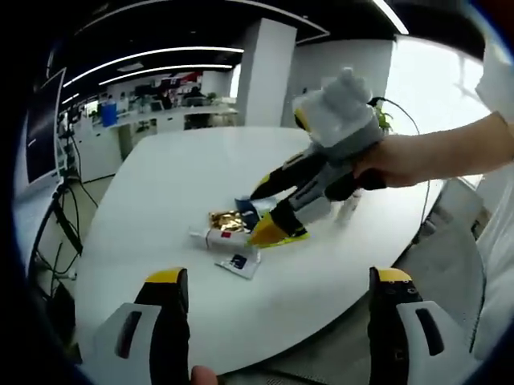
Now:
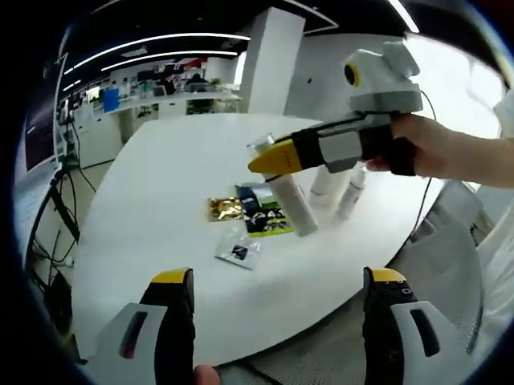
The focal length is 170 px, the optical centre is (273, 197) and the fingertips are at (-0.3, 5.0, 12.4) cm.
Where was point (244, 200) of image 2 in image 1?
[244, 213]
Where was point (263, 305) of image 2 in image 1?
[264, 313]
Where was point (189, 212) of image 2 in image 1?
[190, 226]
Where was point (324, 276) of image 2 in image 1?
[326, 283]
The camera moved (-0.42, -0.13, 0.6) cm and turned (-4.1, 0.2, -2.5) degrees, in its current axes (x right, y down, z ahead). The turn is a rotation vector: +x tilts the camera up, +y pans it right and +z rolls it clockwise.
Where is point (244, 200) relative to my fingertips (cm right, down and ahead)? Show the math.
Match in image 1: (244, 213)
Lens distortion: small
Without the rotation = (244, 213) rotated by (4.1, -0.2, 2.5) degrees = (243, 200)
Parallax in x = 243 − 244 = -1 px, too small to triangulate
Estimated depth ≈ 34.4 cm
Right of the camera = (x − centre x) × depth / focal length = (244 − 273) × 34.4 / 170 = -5.9 cm
Down from the camera = (y − centre y) × depth / focal length = (200 − 197) × 34.4 / 170 = 0.6 cm
From the fingertips = (right, down, depth) − fingertips = (-5.9, 0.6, 34.4) − (-0.3, 5.0, 12.4) = (-5.6, -4.4, 22.0) cm
Between the fingers? no
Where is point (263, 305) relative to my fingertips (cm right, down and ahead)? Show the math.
Match in image 1: (264, 313)
Lens distortion: too large to triangulate
Estimated depth ≈ 18.9 cm
Right of the camera ≈ -1.4 cm
Down from the camera ≈ 14.0 cm
From the fingertips = (right, down, depth) − fingertips = (-1.4, 14.0, 18.9) − (-0.3, 5.0, 12.4) = (-1.1, 9.0, 6.5) cm
Between the fingers? no
